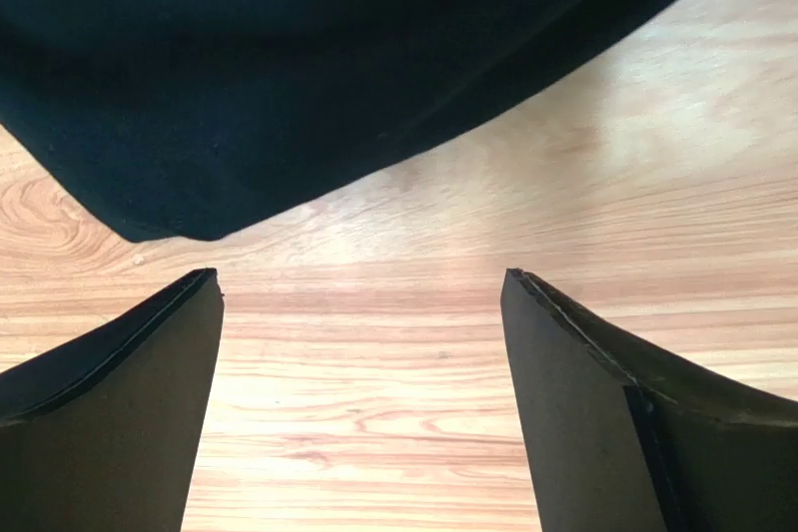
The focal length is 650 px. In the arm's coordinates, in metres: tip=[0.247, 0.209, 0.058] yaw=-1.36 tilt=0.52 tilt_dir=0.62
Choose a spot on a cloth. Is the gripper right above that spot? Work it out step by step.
Cloth: at (231, 24)
Going straight down, the gripper lands at: (394, 212)
Offset right in the image ≈ -0.042 m
Offset up in the image ≈ 0.054 m
Image right, in the arm's axes = (cos(yaw), sin(yaw)) = (cos(-1.36), sin(-1.36)) = (0.209, -0.978)
Image up, in the arm's axes = (-sin(yaw), cos(yaw)) = (0.978, 0.209)
Move = offset right · image right + offset up · image up = -0.042 · (0.209, -0.978) + 0.054 · (0.978, 0.209) = (0.044, 0.052) m
Goal = tip + move = (0.247, 0.209) + (0.044, 0.052) = (0.291, 0.261) m
Length of the move = √(0.044² + 0.052²) = 0.068 m
Lined up (within 0.02 m)? 0.068 ≥ 0.02, so no
